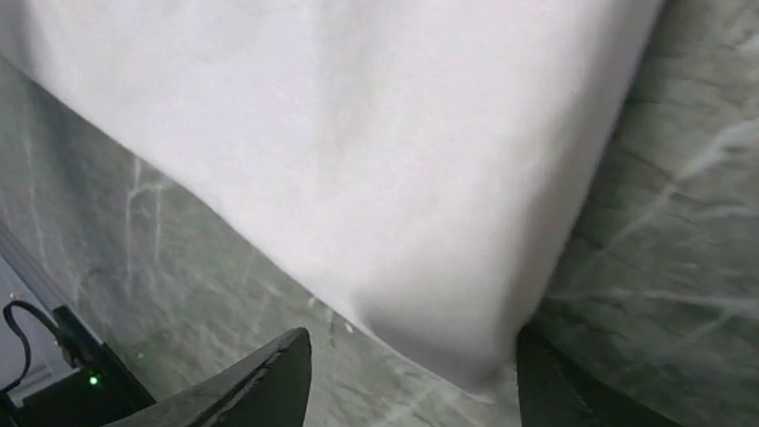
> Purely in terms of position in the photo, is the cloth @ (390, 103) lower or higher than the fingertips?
higher
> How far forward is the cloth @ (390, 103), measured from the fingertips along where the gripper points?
2.5 centimetres
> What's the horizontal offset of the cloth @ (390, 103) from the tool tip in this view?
left 0.4 centimetres
